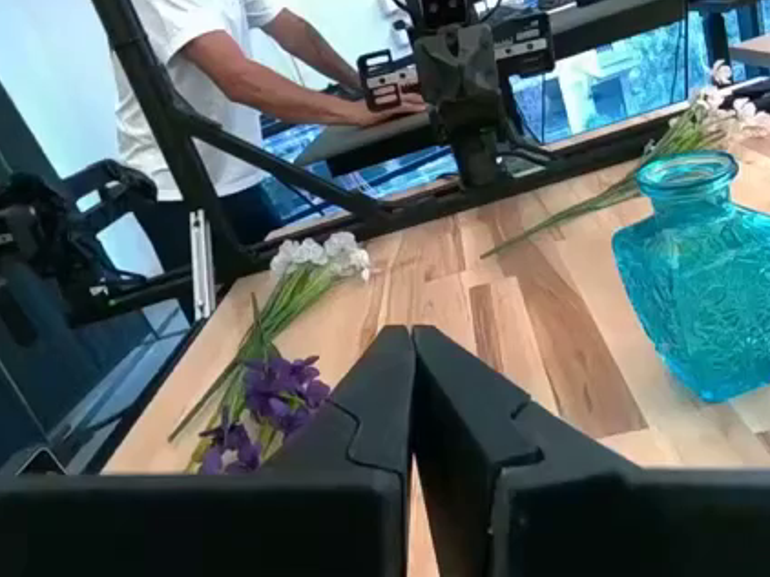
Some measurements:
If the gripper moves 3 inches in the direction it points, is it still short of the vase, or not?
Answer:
yep
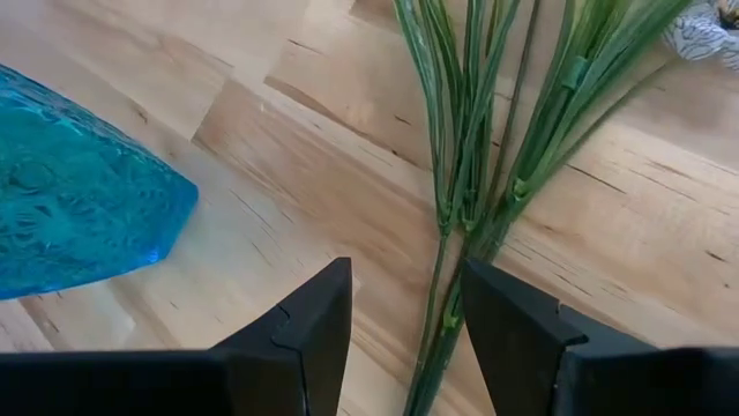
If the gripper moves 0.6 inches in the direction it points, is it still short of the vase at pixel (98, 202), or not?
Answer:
yep
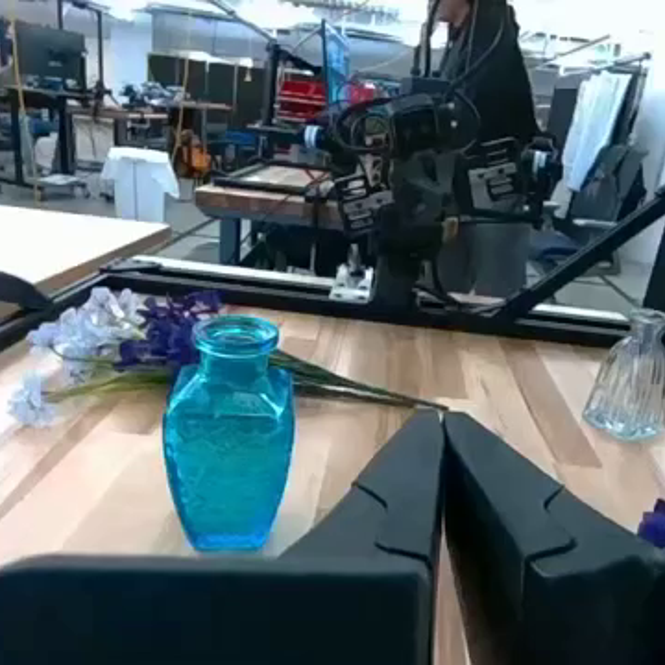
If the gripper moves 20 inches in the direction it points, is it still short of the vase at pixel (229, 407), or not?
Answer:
nope
